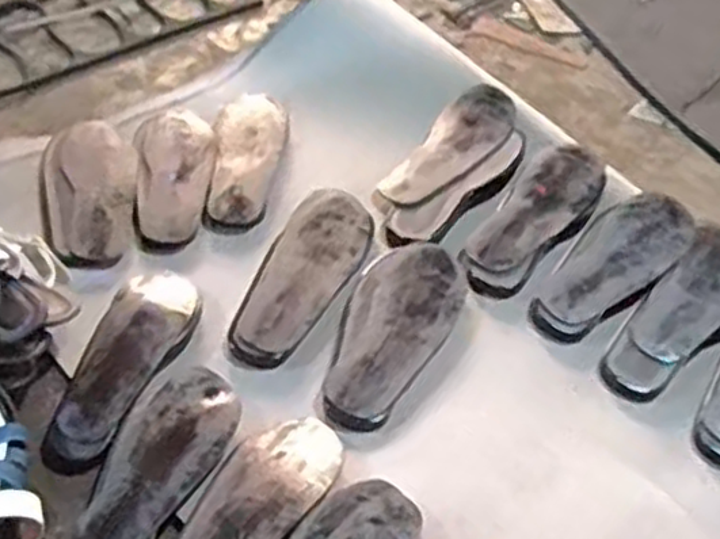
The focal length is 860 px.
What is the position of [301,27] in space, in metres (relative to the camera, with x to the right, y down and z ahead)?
(-0.084, -0.348, 1.238)

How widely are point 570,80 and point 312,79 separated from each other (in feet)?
1.323

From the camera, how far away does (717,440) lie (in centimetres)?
90.5

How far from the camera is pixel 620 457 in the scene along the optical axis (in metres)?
0.896

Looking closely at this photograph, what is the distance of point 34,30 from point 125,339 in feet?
2.130

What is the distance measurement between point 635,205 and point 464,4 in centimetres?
53.5

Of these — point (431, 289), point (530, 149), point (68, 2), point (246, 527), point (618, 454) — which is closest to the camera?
point (246, 527)

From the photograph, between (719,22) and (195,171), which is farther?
(719,22)

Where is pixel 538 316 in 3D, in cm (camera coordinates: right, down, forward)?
(20.4, 5.3, 99.6)

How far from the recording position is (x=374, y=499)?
2.565ft

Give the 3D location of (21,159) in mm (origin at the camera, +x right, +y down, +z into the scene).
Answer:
(-433, -141, 1084)

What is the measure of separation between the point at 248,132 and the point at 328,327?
1.072 ft

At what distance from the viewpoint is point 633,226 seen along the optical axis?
3.500ft

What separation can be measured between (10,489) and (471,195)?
0.644 metres

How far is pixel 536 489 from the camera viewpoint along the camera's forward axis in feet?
2.795

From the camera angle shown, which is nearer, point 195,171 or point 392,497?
point 392,497

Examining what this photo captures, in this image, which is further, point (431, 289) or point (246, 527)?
point (431, 289)

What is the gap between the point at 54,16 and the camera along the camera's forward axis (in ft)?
4.394

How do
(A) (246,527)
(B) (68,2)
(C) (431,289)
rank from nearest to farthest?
(A) (246,527)
(C) (431,289)
(B) (68,2)

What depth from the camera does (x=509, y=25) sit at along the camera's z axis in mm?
1415

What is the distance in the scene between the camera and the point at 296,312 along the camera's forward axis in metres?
0.970

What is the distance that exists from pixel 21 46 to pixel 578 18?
0.887 m

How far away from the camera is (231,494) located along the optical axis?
2.610 ft
